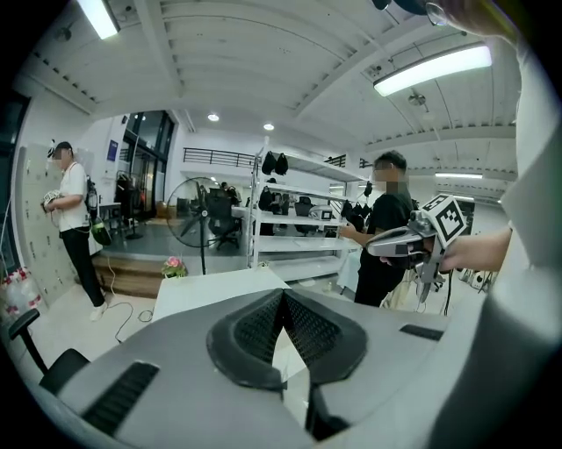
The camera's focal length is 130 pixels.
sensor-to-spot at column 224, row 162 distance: 559 centimetres
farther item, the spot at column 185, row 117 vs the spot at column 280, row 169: The spot at column 185, row 117
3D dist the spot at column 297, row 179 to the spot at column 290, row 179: 28 centimetres
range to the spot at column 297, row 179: 515 centimetres
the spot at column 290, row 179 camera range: 514 centimetres
